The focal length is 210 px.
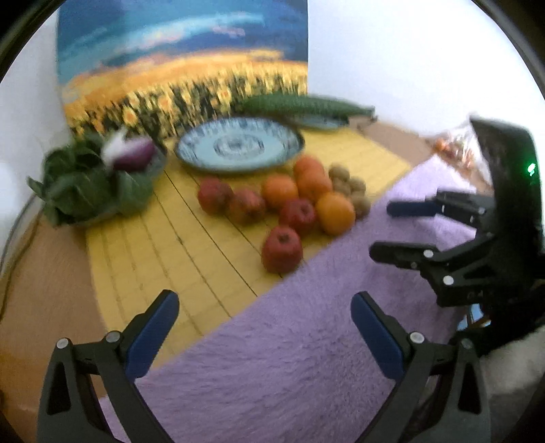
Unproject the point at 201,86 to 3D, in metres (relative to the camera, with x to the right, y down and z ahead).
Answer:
(-0.109, -0.253, 0.286)

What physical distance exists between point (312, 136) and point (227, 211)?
0.223m

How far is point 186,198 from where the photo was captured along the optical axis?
204 mm

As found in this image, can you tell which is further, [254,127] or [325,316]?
[254,127]

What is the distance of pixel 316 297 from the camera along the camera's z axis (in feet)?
0.444

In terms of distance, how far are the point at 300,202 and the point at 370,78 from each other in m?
0.491

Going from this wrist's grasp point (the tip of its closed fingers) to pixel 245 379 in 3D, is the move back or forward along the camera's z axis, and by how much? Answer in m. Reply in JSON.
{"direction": "back", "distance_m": 0.032}

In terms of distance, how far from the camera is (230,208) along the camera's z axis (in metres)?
0.168

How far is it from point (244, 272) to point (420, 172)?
329mm

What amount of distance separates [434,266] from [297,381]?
0.111 m

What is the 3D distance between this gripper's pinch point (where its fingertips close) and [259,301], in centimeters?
1.2

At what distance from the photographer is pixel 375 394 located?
87mm

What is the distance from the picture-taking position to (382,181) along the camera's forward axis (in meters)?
0.245

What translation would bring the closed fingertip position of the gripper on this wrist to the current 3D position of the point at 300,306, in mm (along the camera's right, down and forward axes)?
(25, 15, 0)

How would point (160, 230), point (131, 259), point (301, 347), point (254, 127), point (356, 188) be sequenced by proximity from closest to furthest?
point (301, 347)
point (131, 259)
point (160, 230)
point (356, 188)
point (254, 127)

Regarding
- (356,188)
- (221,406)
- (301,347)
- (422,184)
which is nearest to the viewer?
(221,406)

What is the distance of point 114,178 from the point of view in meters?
0.164

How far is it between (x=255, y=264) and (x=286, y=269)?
2.6 centimetres

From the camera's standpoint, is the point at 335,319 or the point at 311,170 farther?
the point at 311,170

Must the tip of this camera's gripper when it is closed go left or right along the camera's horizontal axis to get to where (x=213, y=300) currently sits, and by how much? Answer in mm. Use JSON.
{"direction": "left", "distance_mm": 35}

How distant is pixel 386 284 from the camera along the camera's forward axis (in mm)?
139

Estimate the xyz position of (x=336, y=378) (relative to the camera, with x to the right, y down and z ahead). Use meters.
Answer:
(0.044, 0.089, 0.098)

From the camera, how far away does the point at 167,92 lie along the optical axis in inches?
10.19

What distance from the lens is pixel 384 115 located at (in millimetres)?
440

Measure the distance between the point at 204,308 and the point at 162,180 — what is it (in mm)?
168

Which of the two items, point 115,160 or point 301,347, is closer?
point 301,347

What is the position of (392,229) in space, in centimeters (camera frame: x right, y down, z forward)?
(12.7, -0.2, 17.8)
